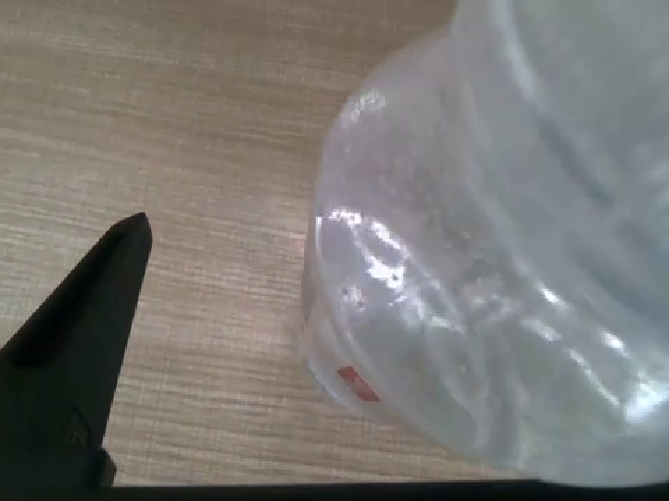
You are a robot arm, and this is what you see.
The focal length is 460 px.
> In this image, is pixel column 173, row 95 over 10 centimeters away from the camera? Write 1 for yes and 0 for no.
1
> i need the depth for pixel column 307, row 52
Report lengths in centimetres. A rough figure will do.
25 centimeters
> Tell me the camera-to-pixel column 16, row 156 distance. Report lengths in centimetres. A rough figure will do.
21 centimeters
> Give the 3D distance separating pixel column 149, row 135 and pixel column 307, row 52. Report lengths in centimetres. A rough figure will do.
10 centimeters
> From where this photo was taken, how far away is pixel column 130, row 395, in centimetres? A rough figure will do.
19 centimeters
